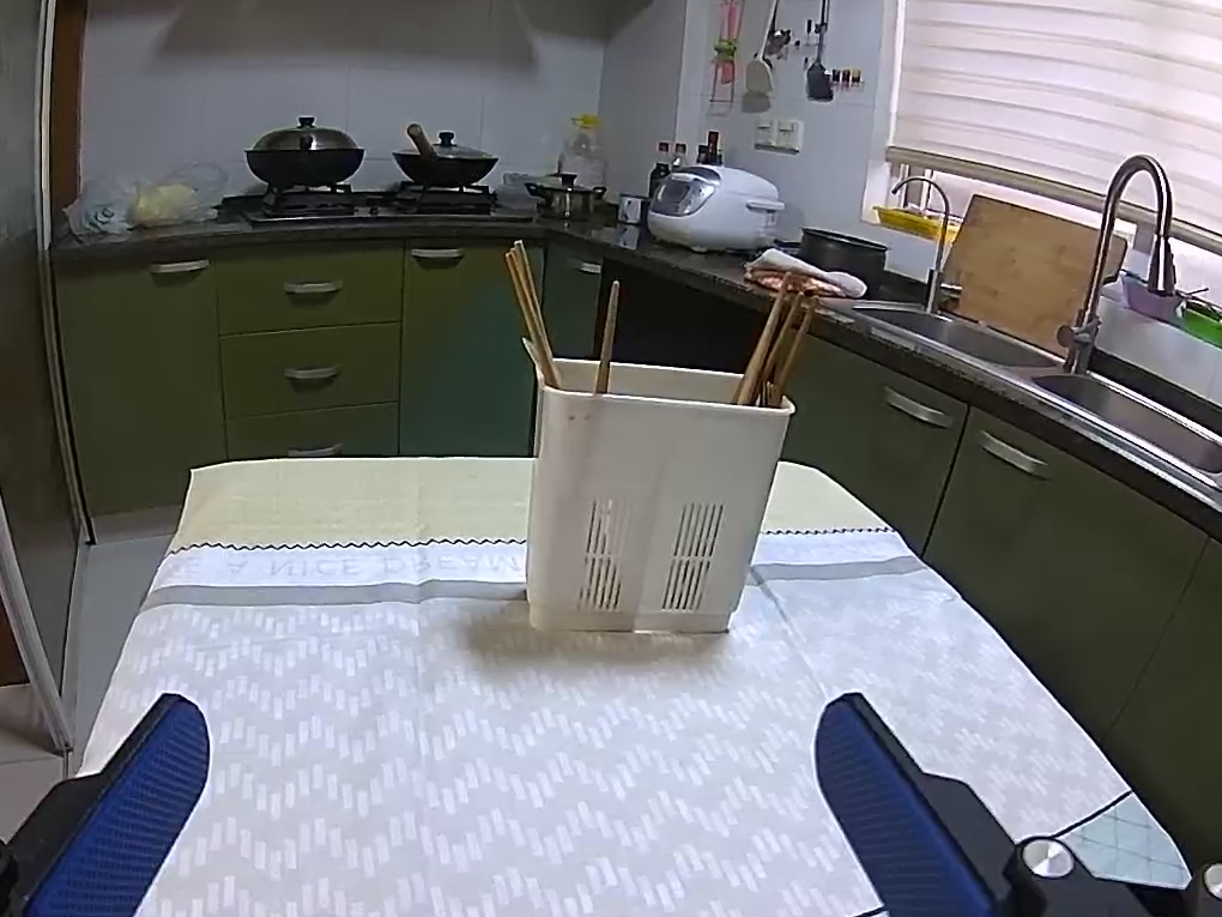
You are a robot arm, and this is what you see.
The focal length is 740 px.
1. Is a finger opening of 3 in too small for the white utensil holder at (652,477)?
Yes
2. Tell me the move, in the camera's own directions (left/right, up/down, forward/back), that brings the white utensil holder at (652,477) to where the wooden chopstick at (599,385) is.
1.2 in to the left, 2.0 in up, 0.4 in back
